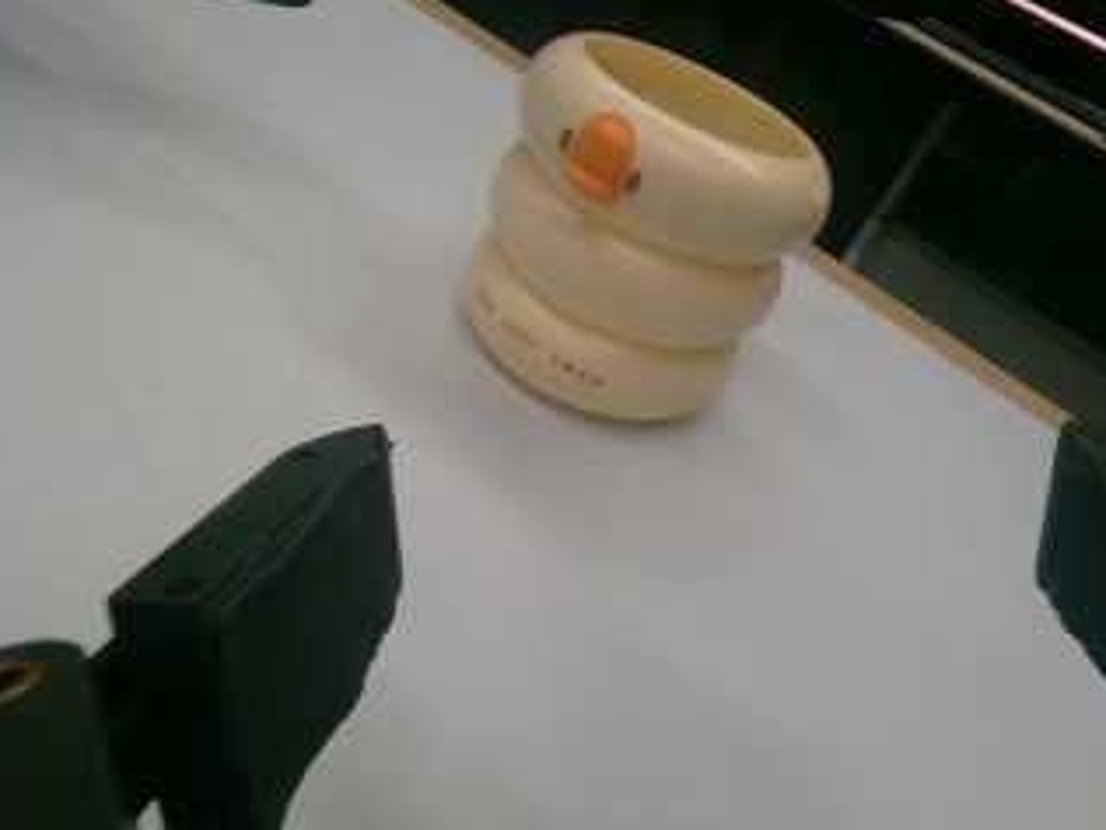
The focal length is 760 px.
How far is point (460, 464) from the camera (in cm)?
21.8
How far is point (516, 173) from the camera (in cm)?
23.1
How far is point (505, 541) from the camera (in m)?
0.204
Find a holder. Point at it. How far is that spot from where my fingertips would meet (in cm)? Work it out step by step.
Where the fingertips would meet: at (713, 454), depth ≈ 11.2 cm
Holder: at (649, 225), depth ≈ 21.0 cm
Forward = object depth - fingertip depth = 21.0 - 11.2 = 9.8 cm
Right of the fingertips ≈ -1.0 cm
Down from the fingertips ≈ -5.7 cm
Straight-line distance = √(forward² + right² + down²) = √(9.8² + (-1.0)² + (-5.7)²) = 11.4 cm
